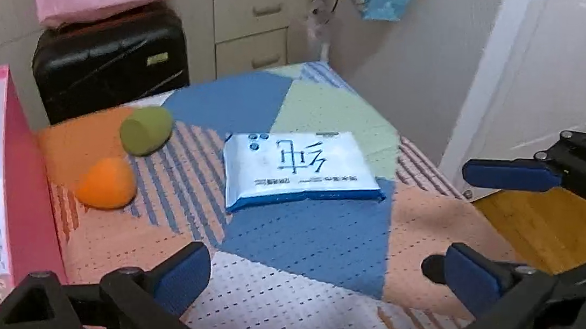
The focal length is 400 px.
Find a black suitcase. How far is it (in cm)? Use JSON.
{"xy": [88, 68], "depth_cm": 70.5}
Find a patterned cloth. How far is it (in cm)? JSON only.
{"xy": [306, 276], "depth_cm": 27.4}
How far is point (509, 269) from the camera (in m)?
0.106
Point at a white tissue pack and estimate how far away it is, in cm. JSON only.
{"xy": [276, 167], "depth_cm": 31.5}
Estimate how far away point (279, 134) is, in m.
0.343
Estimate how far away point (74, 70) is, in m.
0.691
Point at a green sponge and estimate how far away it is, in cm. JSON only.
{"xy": [145, 130], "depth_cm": 31.9}
